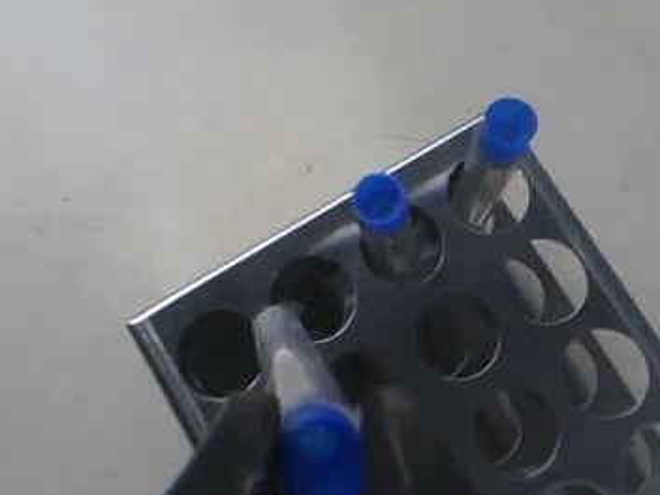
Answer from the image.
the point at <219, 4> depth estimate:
0.326 meters
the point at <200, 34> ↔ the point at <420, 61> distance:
0.078 meters
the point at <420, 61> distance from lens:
0.324 meters
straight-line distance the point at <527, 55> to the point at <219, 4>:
0.111 meters
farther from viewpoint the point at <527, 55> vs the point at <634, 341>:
The point at <527, 55>
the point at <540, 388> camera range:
0.225 meters
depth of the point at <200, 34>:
0.324 meters
